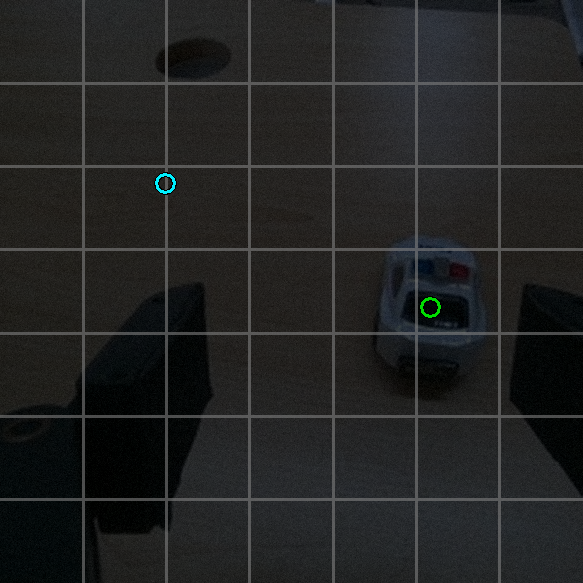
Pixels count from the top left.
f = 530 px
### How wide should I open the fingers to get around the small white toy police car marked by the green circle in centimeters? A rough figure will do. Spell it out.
four centimetres

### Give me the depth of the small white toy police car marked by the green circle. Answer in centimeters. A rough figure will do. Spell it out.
twenty centimetres

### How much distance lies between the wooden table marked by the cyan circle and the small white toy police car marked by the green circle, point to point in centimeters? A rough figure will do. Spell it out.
sixteen centimetres

